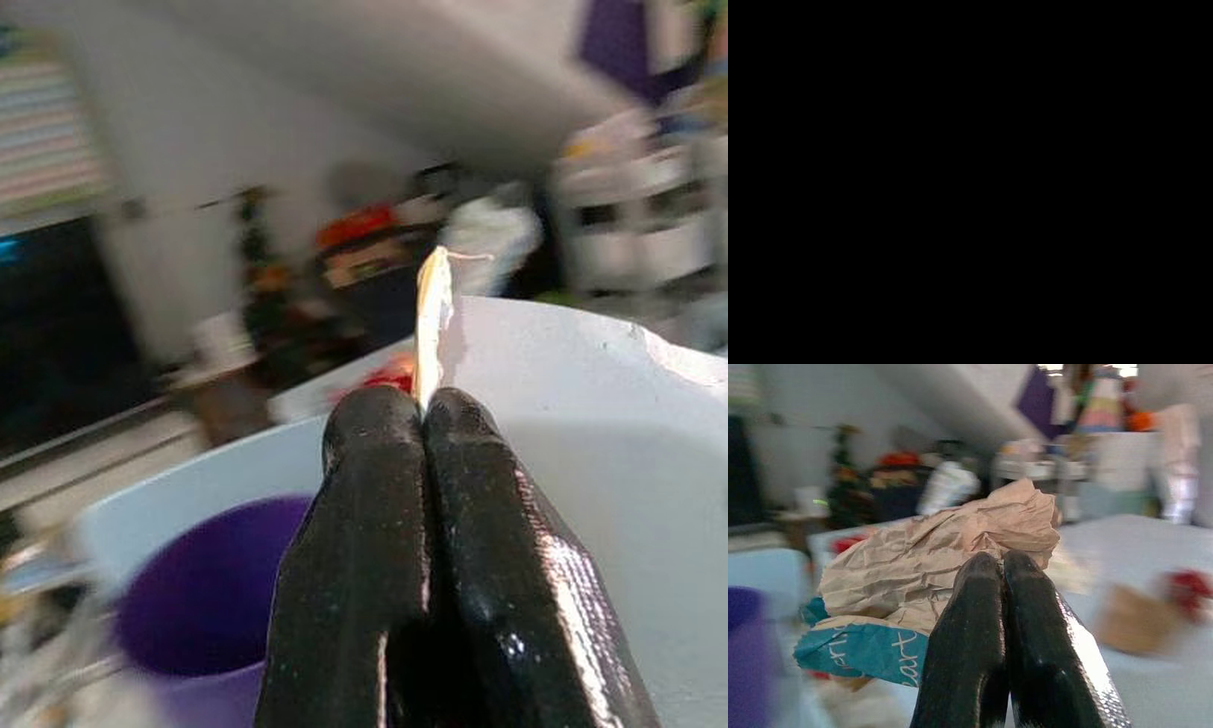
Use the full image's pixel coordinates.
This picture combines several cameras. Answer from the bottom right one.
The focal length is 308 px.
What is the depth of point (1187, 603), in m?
0.354
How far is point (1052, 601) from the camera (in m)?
0.067
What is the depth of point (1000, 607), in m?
0.067
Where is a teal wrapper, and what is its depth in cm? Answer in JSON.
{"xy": [857, 648], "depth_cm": 11.2}
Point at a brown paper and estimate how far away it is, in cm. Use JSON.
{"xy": [948, 553], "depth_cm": 12.8}
